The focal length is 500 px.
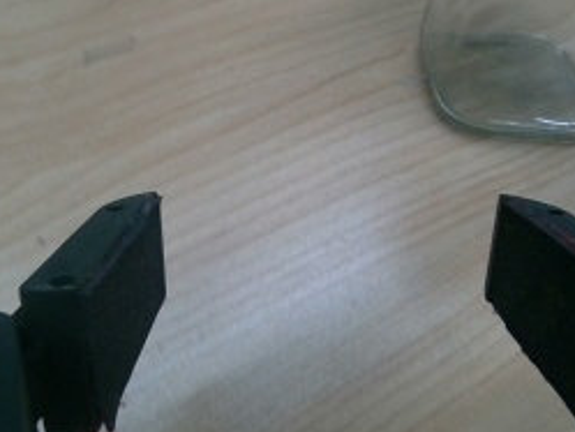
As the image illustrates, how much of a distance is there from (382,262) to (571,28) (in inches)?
3.94

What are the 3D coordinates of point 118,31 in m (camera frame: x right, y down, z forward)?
(-0.071, -0.078, 0.208)

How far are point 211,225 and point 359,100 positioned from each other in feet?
0.260

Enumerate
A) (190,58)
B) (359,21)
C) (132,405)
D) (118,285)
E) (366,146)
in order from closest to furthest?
(118,285) → (132,405) → (366,146) → (190,58) → (359,21)

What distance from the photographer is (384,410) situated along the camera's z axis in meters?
0.122

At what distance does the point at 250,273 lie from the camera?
0.466 feet

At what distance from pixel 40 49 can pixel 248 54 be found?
0.273 ft

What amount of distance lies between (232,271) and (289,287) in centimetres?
1.7

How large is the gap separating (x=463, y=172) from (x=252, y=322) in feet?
0.295

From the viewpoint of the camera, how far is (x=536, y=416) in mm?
124

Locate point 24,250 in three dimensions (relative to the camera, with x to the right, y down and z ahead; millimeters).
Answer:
(-75, 10, 141)

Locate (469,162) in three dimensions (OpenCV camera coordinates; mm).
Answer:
(63, -19, 174)

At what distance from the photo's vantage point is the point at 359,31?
0.717 feet

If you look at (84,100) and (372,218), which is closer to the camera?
(372,218)

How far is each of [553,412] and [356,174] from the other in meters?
0.086

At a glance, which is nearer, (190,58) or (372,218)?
(372,218)

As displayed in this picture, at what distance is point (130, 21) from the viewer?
21.2 centimetres

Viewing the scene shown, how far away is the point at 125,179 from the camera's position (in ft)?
0.524

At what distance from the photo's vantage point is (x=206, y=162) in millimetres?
166

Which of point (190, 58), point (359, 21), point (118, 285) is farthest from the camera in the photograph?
point (359, 21)

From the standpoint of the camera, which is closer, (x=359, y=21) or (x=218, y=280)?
(x=218, y=280)

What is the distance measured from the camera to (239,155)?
0.555ft

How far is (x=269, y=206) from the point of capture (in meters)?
0.157
